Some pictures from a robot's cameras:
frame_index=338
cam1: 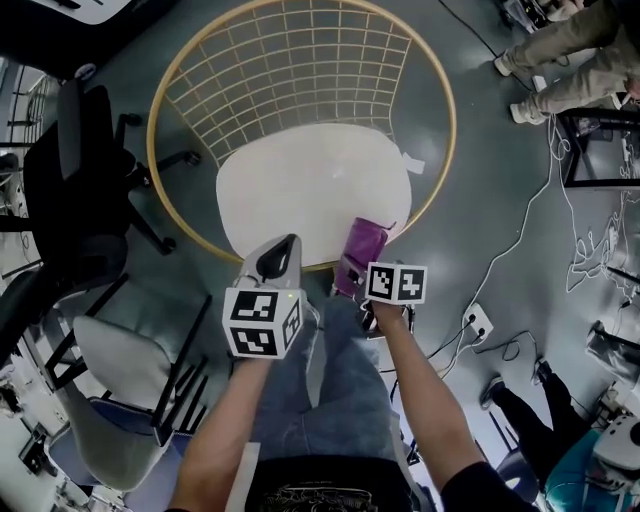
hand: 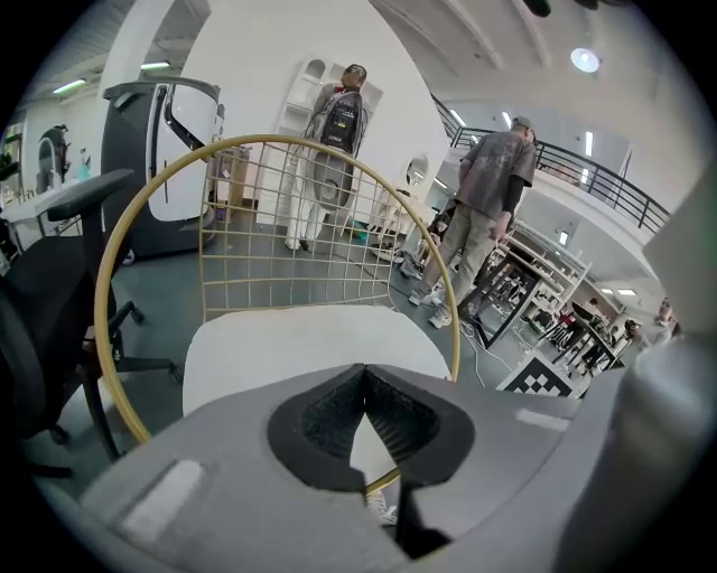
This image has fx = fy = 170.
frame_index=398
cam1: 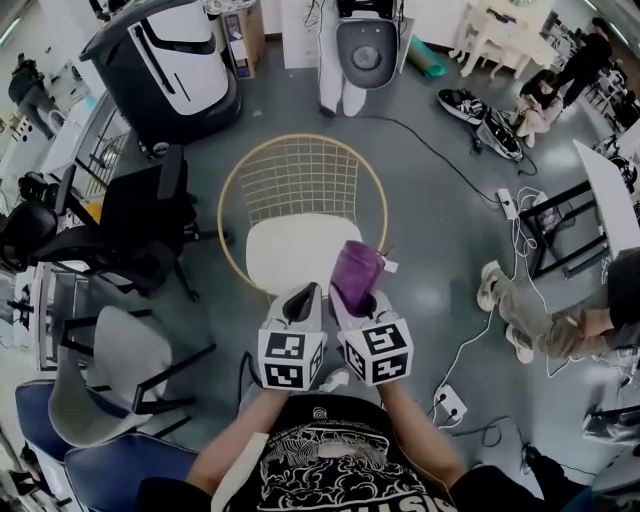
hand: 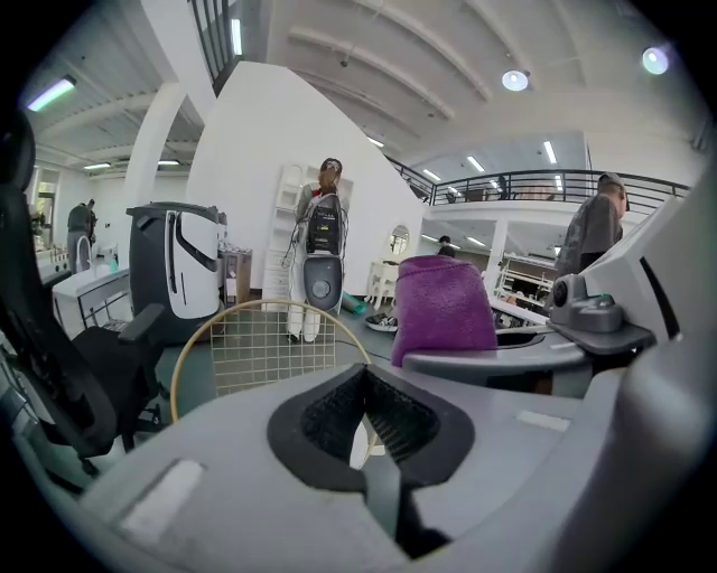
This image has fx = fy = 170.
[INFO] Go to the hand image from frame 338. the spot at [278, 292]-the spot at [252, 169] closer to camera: The spot at [278, 292]
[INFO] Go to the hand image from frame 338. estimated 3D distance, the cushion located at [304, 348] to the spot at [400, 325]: 208 mm
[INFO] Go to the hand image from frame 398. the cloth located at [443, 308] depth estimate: 109 mm
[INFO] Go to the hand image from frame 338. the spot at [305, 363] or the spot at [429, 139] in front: The spot at [305, 363]
